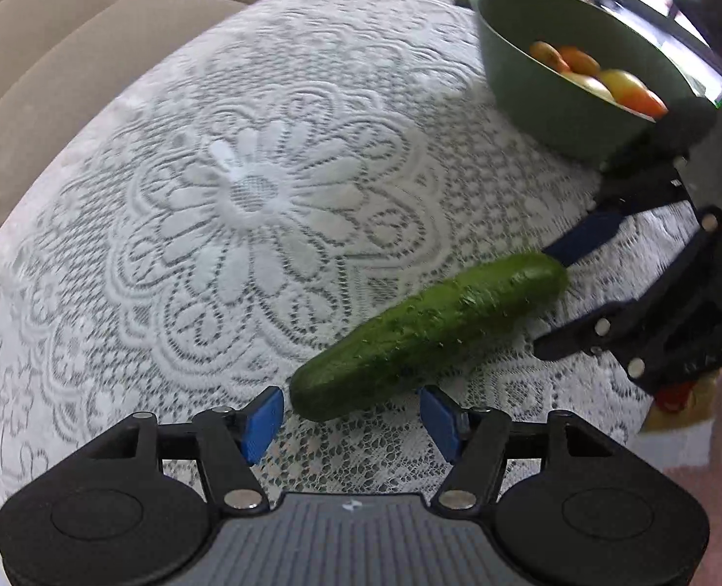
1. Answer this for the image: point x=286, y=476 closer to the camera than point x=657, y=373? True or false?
false
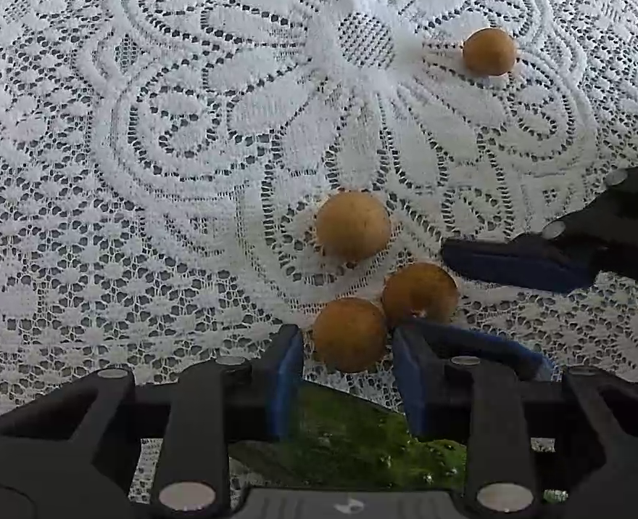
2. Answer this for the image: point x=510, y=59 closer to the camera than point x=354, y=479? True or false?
false
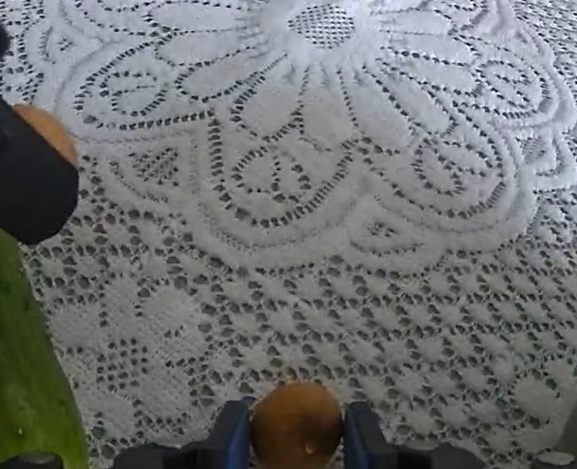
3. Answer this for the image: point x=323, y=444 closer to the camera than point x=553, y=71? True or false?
true
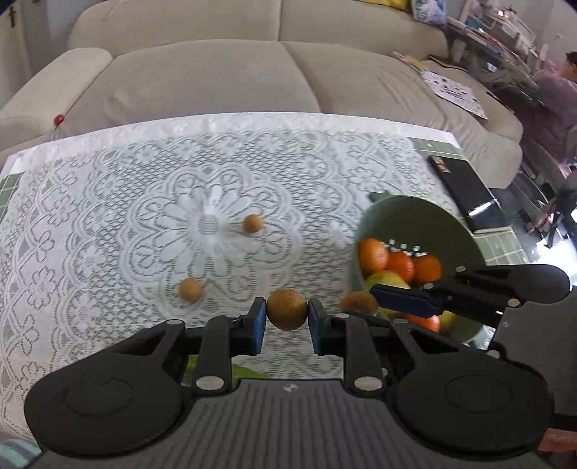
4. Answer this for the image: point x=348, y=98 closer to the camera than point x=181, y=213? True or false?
false
